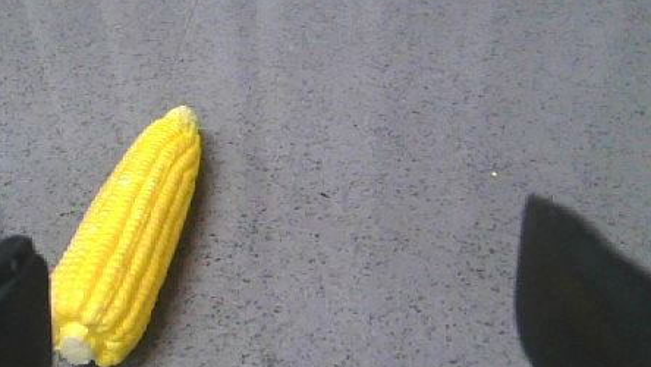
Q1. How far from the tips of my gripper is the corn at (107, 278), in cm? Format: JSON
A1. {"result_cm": 23.6}

